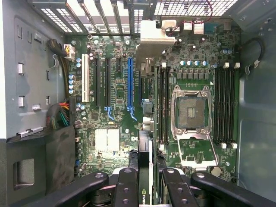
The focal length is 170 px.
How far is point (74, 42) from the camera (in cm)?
31.2
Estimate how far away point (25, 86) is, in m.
0.21
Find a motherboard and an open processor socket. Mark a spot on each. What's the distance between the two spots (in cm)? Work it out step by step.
Motherboard: pixel (117, 129), depth ~ 32.0 cm
Open processor socket: pixel (189, 112), depth ~ 32.0 cm
Difference across the image ~ 14.1 cm
Depth difference = 32.0 - 32.0 = 0.0 cm
Total distance = sqrt(difference across the image**2 + depth difference**2) = sqrt(14.1**2 + 0.0**2) = 14.1 cm
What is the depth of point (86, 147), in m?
0.32
